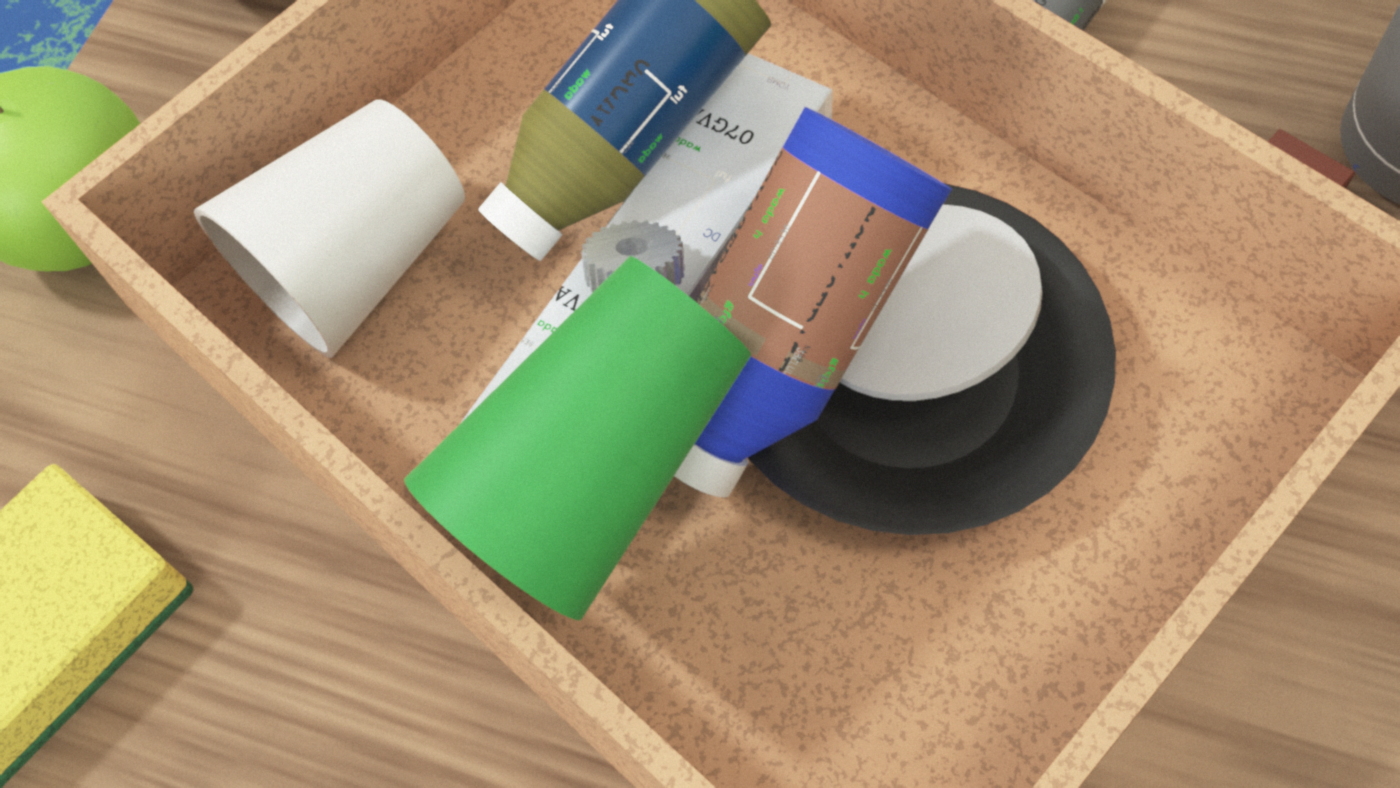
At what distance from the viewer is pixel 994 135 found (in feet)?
1.97

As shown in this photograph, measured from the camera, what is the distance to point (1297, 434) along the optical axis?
0.53 meters

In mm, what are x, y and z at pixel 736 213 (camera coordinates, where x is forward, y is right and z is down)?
(544, 14, -67)

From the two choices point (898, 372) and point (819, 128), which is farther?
point (898, 372)

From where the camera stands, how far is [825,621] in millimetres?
513

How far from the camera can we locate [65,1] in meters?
1.80

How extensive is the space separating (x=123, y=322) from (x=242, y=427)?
0.246 ft

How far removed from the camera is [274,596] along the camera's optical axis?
21.03 inches

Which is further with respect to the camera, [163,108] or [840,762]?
[163,108]

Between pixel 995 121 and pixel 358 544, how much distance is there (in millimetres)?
303

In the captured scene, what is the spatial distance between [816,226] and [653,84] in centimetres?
9.6

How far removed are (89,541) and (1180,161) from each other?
41.4 cm

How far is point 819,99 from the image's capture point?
1.854 feet

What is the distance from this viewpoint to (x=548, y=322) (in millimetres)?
528

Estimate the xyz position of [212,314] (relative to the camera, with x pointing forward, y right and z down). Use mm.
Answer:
(588, -197, -32)

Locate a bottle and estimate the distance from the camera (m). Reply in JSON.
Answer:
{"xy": [806, 285], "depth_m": 0.470}

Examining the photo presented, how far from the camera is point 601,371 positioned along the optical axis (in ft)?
1.42

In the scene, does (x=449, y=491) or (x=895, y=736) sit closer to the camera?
(x=449, y=491)
